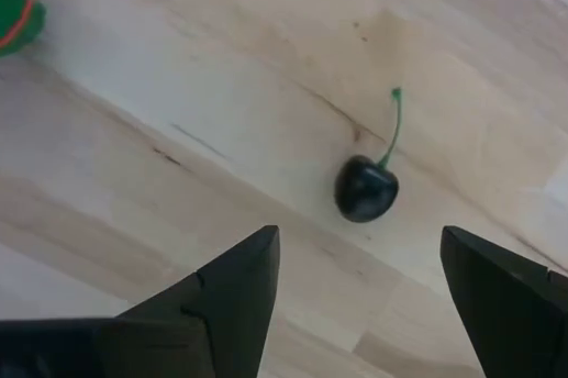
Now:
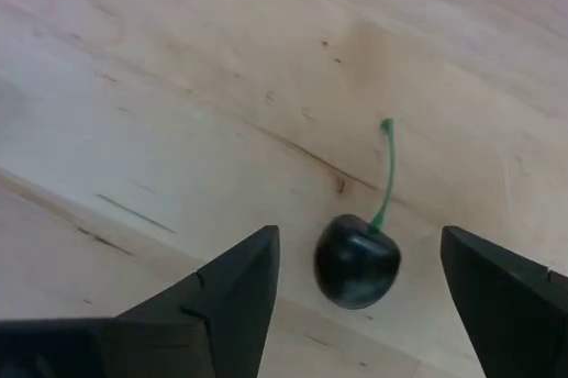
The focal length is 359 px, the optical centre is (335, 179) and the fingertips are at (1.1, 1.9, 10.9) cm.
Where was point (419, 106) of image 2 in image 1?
[421, 80]
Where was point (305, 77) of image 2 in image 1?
[339, 49]
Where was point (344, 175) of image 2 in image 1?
[360, 127]
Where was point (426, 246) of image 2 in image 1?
[416, 187]
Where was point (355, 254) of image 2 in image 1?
[365, 182]
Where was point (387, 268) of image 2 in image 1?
[388, 193]
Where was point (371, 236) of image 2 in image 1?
[379, 170]
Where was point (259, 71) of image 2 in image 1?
[304, 41]
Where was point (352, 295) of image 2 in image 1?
[360, 211]
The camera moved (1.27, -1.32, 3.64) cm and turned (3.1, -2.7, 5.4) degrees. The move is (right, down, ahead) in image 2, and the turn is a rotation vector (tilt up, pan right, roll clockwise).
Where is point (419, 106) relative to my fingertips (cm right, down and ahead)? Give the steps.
Match in image 1: (421, 80)
Lens distortion: small
With the camera's turn undone = (421, 80) rotated by (-3.1, 2.7, -5.4) degrees = (429, 91)
Shift in y = 91 - 106 = -15 px
Pixels from centre = 91 - 179 = -88 px
Depth = (focal length * move down - pixels from centre * move ahead) / shift = (359 * (-1.32) - (-88) * 3.64) / (-15) = (-473.88 - (-320.32)) / (-15) = -153.56 / (-15) = 10.2 cm
Right of the camera = (x - centre x) * depth / focal length = (419 - 335) * 10.2 / 359 = 2.4 cm
Down from the camera = (y - centre y) * depth / focal length = (106 - 179) * 10.2 / 359 = -2.1 cm
Offset = (right, down, depth) - fingertips = (2.4, -2.1, 10.2) - (1.1, 1.9, 10.9) = (1.3, -4.0, -0.7) cm
Between the fingers? no
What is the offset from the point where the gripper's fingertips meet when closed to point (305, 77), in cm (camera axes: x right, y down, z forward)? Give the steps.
Match in image 1: (339, 49)
Lens distortion: small
With the camera's turn undone = (339, 49) rotated by (-3.1, 2.7, -5.4) degrees = (345, 70)
Shift in x = 345 - 305 = 40 px
Pixels from centre = 345 - 335 = 10 px
Depth = (focal length * move right - pixels from centre * move ahead) / shift = (359 * 1.27 - 10 * 3.64) / 40 = (455.93 - 36.4) / 40 = 419.53 / 40 = 10.5 cm
Right of the camera = (x - centre x) * depth / focal length = (305 - 335) * 10.5 / 359 = -0.9 cm
Down from the camera = (y - centre y) * depth / focal length = (77 - 179) * 10.5 / 359 = -3.0 cm
Offset = (right, down, depth) - fingertips = (-0.9, -3.0, 10.5) - (1.1, 1.9, 10.9) = (-2.0, -4.9, -0.4) cm
Between the fingers? no
